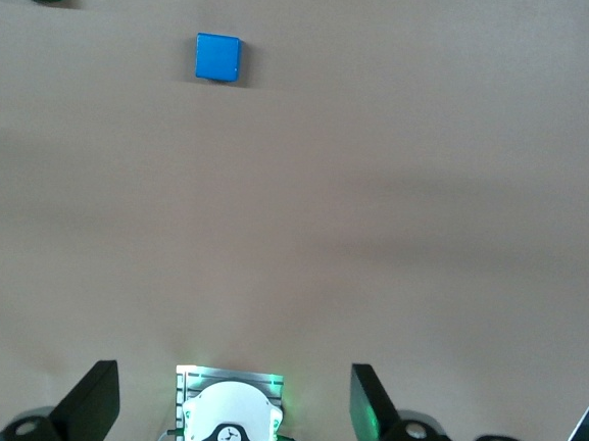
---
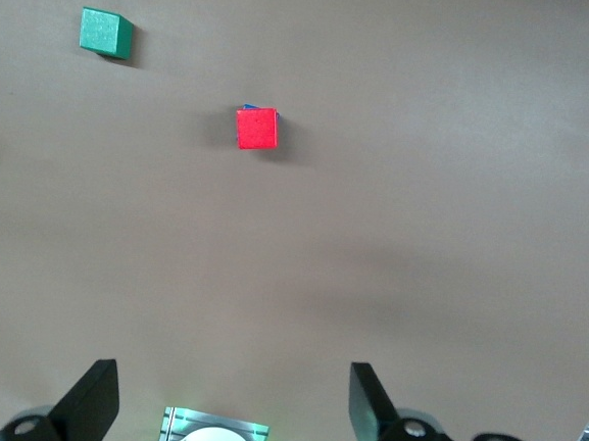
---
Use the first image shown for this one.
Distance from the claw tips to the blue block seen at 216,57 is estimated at forty-one centimetres.
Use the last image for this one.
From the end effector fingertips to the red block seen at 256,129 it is thirty-nine centimetres.
